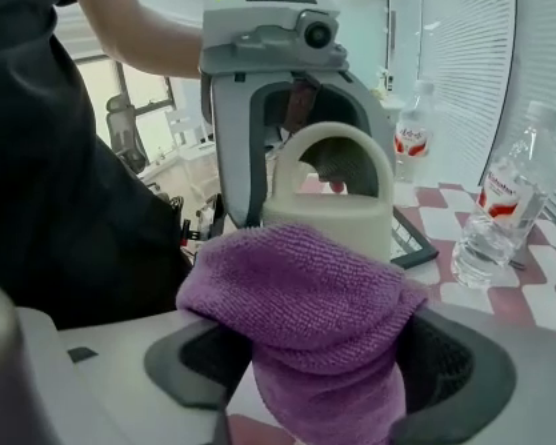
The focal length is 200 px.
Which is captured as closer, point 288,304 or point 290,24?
point 288,304

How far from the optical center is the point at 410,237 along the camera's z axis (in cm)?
26.4

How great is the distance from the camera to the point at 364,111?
108 millimetres

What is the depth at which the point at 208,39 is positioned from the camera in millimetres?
97

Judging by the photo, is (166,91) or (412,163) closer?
(412,163)

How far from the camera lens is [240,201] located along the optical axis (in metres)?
0.08

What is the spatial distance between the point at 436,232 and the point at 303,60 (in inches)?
12.70

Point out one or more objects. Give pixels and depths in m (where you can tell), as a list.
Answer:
- container (324,200)
- cloth (299,289): 0.067 m

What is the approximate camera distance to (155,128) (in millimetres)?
2478

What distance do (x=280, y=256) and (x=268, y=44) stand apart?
0.12 metres

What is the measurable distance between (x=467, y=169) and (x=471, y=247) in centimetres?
72.0

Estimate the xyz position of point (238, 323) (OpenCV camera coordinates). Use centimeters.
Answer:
(-1.5, 3.6, 7.2)

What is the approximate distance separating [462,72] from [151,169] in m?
2.99

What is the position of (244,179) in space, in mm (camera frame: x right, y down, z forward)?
(-15, -18, 86)

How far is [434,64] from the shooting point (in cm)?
74.2

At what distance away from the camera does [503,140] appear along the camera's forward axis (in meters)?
0.35

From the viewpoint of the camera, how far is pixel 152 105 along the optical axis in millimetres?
2406

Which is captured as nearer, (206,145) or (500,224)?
(500,224)
